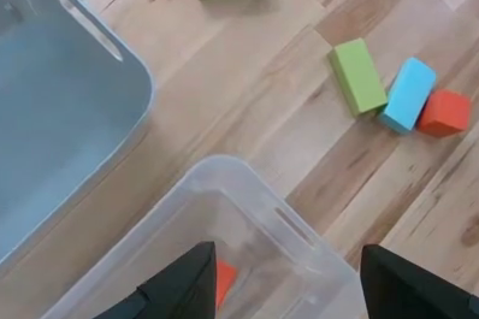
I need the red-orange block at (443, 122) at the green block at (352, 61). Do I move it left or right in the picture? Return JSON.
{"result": "left"}
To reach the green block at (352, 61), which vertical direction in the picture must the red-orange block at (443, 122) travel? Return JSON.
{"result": "up"}
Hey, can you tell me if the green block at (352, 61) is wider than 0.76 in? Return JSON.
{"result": true}
